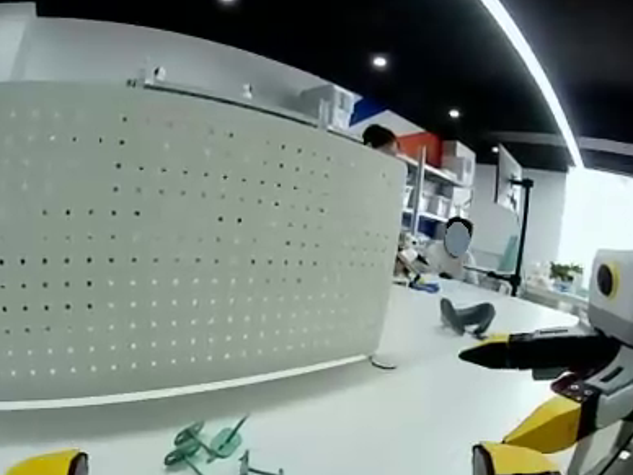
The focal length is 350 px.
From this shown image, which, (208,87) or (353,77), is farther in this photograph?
(353,77)

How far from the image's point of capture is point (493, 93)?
358.0 cm

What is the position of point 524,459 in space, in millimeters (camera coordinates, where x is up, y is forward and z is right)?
(-68, 81, 72)

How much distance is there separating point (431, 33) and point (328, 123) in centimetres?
140.1

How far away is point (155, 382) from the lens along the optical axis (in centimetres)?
36.7

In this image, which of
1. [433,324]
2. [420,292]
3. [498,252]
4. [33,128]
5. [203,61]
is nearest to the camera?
[33,128]

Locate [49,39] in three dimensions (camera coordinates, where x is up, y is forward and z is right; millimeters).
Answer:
(1705, 1785, -1985)

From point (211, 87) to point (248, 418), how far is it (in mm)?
2984

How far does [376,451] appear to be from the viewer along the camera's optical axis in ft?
1.092

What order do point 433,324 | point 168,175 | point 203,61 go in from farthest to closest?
point 203,61 > point 433,324 > point 168,175

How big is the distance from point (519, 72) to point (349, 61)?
6.181 feet

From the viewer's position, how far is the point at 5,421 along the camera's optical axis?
0.220 metres

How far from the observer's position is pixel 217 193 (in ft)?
1.304

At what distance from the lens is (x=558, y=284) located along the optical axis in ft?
9.810

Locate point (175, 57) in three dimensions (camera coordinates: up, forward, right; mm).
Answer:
(1600, 2517, -1139)

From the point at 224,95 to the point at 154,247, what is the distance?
2260 mm

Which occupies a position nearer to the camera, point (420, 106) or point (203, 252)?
point (203, 252)

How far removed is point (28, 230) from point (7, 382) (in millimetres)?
179

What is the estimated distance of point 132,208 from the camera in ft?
1.100

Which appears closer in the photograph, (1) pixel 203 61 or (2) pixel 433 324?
(2) pixel 433 324

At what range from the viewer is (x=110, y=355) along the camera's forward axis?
1.079 ft

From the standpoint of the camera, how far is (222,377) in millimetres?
429

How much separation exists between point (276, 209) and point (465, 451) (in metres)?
0.397
